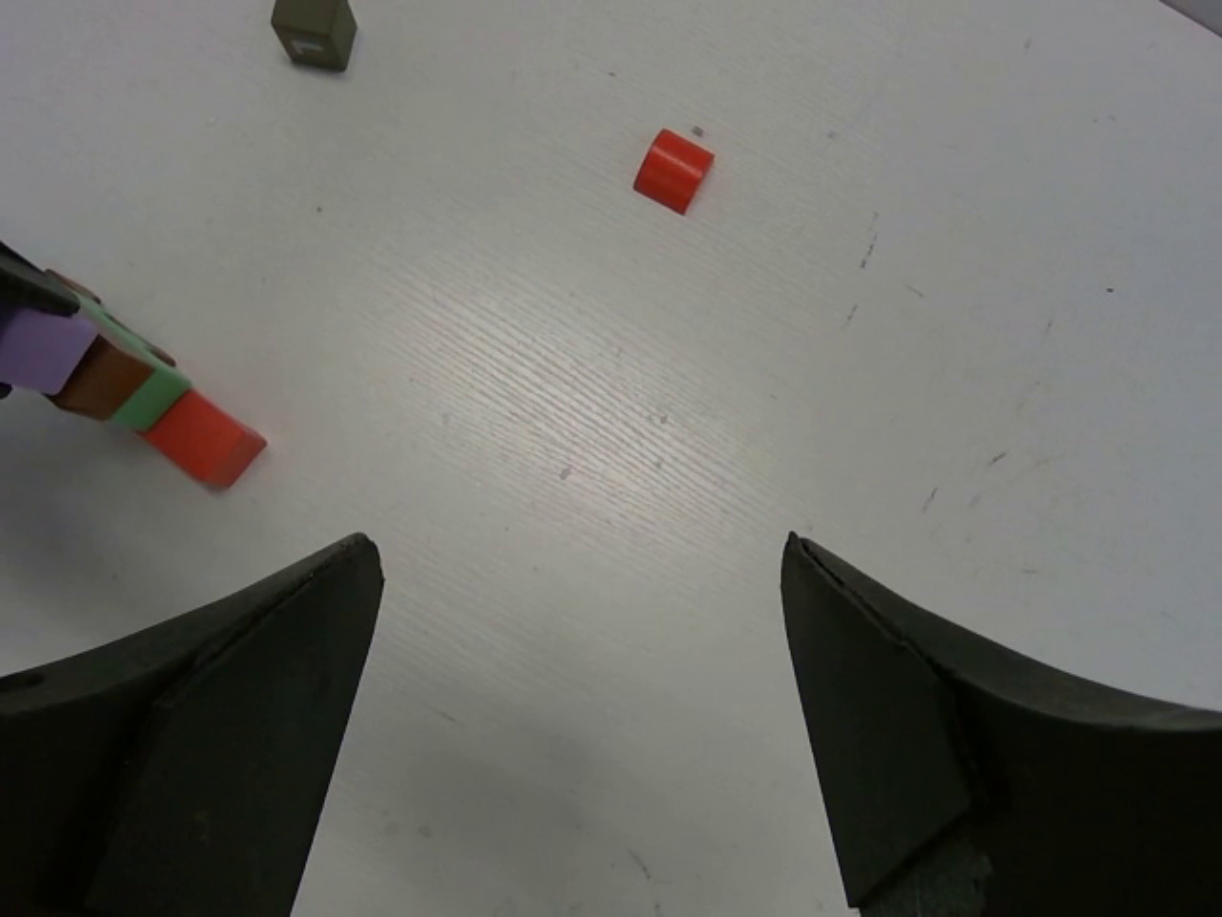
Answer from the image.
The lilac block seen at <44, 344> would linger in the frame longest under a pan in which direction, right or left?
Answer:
Left.
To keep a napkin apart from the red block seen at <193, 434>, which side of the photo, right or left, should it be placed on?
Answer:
Right.
